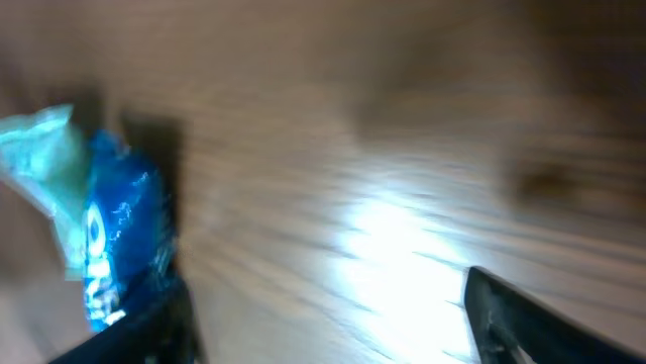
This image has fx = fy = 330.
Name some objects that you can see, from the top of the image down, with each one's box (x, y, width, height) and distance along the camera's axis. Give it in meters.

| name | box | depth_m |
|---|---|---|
| light green packet | [0, 105, 90, 175] | 0.191 |
| blue plastic packet | [84, 131, 91, 201] | 0.177 |

